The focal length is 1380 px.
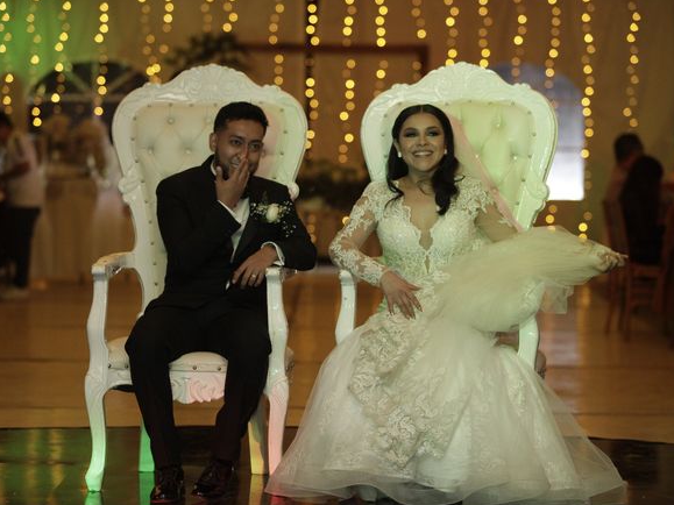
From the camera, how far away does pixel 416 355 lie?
14.1 ft

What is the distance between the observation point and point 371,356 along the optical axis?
14.3 feet

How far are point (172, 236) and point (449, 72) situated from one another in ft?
4.01

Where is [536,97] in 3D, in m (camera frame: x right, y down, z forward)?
(0.72, -0.57, 5.02)

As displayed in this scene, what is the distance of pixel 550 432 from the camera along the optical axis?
4251 millimetres

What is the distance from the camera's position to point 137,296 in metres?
11.5

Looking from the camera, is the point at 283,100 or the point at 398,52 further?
the point at 398,52

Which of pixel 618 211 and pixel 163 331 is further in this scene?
pixel 618 211

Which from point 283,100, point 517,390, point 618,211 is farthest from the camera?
point 618,211

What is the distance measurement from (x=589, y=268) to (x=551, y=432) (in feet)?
1.73

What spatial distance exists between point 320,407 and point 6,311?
626 centimetres

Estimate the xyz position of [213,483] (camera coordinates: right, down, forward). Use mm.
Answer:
(-393, 736, 4387)

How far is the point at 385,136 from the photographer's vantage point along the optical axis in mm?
5006

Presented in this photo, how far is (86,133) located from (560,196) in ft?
15.1

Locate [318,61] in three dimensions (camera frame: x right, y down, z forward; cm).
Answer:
(-18, -184, 1326)

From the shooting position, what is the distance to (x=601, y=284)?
42.4ft

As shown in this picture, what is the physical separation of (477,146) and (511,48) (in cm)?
837

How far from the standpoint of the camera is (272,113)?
16.8ft

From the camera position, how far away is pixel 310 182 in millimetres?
11407

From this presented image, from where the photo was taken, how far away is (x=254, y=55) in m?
13.2

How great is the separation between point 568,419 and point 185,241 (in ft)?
4.55

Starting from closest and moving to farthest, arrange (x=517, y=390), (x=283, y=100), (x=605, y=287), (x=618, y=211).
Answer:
(x=517, y=390), (x=283, y=100), (x=618, y=211), (x=605, y=287)

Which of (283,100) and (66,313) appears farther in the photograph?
(66,313)
